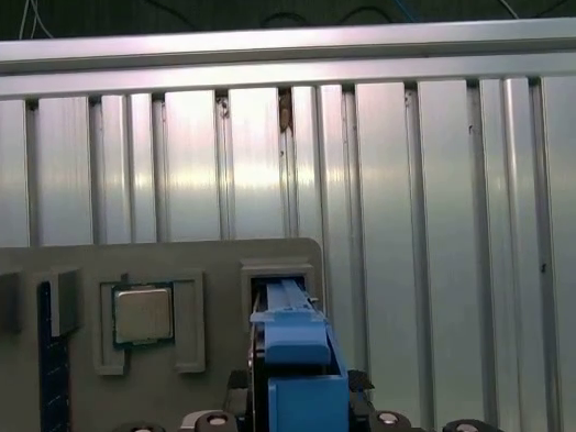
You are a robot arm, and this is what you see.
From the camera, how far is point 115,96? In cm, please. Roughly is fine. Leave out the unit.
27
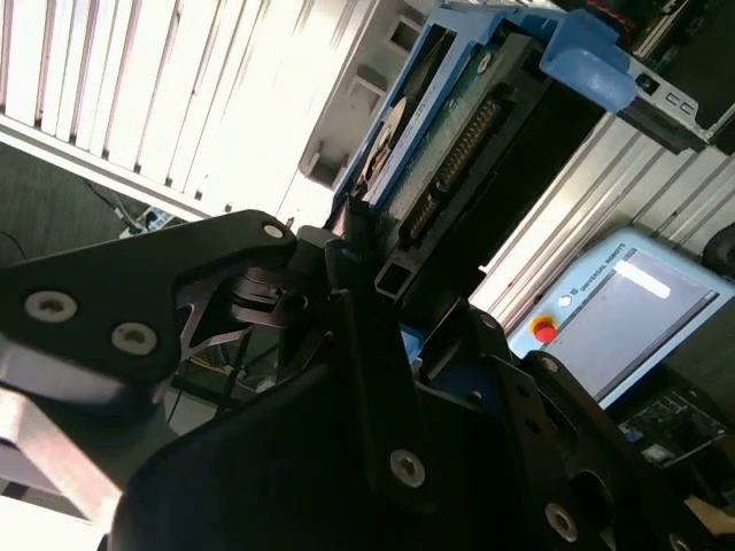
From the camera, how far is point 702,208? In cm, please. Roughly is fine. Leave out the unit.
58
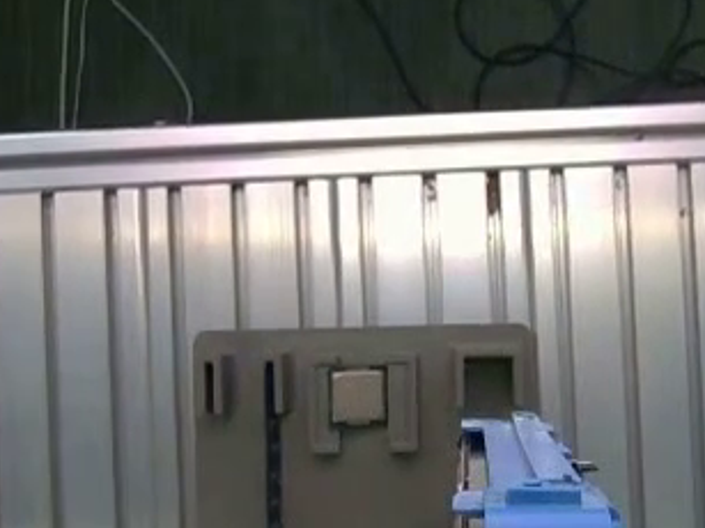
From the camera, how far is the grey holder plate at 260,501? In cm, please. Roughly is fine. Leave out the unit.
56
